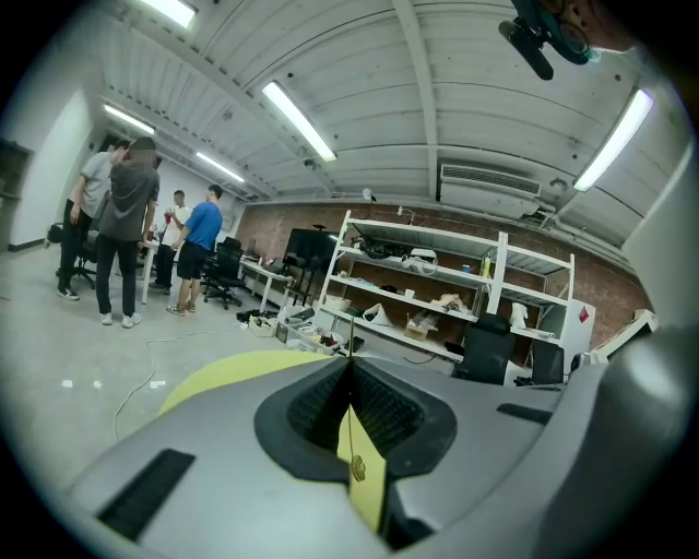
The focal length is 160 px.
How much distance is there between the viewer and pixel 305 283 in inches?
134.12

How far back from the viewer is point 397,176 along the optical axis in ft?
9.141

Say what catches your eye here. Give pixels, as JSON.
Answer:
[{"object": "spoon", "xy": [355, 463]}]

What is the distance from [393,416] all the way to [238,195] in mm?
6964

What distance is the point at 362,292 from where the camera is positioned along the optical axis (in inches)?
116.50

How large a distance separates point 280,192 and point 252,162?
1569mm

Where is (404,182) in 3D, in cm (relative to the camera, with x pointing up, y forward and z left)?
(185.4, 289.7, -108.1)

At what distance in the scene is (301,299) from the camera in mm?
3325

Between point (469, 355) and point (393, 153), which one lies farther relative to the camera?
point (393, 153)

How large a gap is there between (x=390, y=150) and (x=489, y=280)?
2.336 metres

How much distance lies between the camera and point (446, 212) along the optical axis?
262.4cm

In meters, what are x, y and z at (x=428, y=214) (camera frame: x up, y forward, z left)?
(1.152, 2.754, -1.449)

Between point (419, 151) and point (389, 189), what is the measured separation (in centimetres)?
129.1

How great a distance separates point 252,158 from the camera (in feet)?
10.303

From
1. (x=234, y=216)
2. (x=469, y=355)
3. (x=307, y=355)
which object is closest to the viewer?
(x=307, y=355)

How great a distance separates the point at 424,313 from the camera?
7.009ft

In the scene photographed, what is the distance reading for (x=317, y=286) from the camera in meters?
3.346
